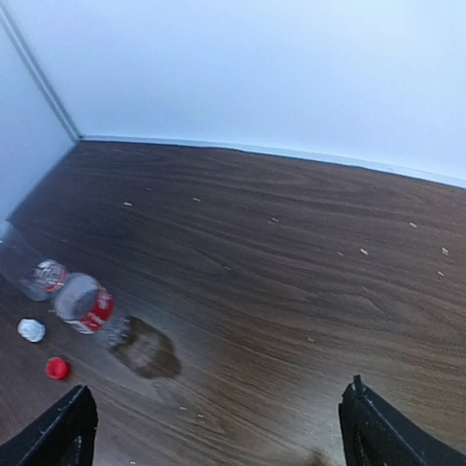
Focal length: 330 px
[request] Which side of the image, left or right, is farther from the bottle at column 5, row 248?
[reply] Right
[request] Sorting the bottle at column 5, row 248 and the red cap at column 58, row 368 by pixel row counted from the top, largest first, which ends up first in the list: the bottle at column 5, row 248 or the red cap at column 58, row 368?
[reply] The red cap
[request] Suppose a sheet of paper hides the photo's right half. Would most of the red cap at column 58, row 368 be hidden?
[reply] No
